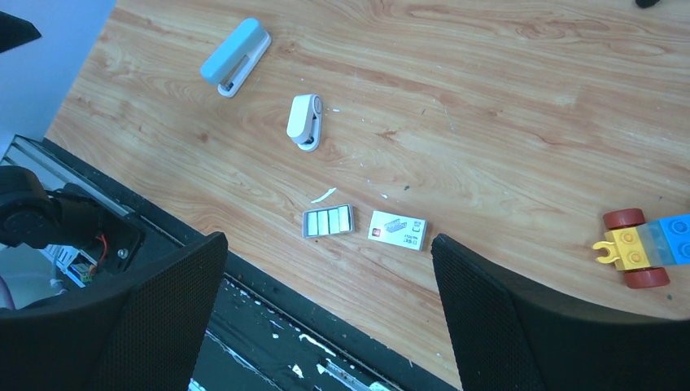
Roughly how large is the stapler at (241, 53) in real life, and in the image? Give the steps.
True size ~ 10.2 cm
Opposite edges: (213, 85), (264, 29)
Size in pixels = sqrt((264 - 213)**2 + (85 - 29)**2) = 76 px
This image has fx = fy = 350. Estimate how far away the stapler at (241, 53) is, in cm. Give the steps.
Depth = focal length * true size / size in pixels = 350 * 10.2 / 76 = 47.0 cm
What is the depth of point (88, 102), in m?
0.60
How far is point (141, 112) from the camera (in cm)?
54.7
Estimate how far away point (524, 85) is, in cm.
35.6
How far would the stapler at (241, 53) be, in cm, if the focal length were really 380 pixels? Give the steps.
Depth = focal length * true size / size in pixels = 380 * 10.2 / 76 = 51.0 cm
